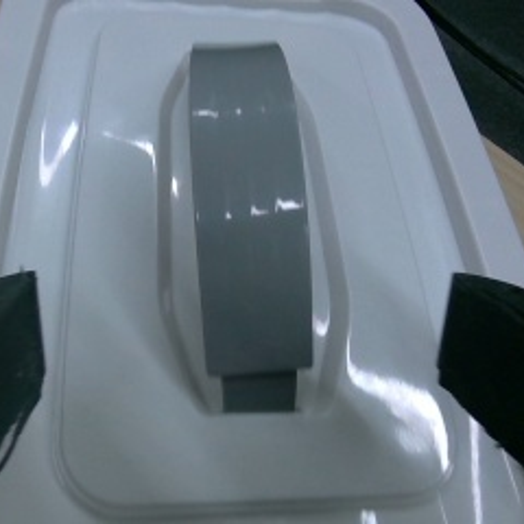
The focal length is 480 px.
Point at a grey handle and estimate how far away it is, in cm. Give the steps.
Pixel: (247, 234)
Edges: (195, 232), (306, 225)
Span in the image = √((306 - 195)² + (232 - 225)²) = 111 px
True span ≈ 2.5 cm
Depth = focal length · true span / span in the image = 480 · 2.5 / 111 = 10.8 cm
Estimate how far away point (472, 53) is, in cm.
139.9
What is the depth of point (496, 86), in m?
1.345
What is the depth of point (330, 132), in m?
0.164
